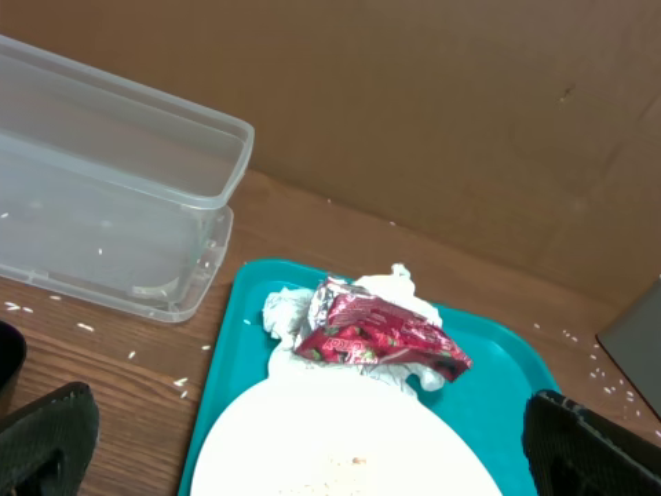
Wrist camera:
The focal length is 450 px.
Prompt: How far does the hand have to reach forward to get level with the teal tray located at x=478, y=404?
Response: 201 mm

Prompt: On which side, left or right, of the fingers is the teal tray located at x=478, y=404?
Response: right

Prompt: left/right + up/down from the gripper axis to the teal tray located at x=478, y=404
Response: right by 135 mm, down by 202 mm

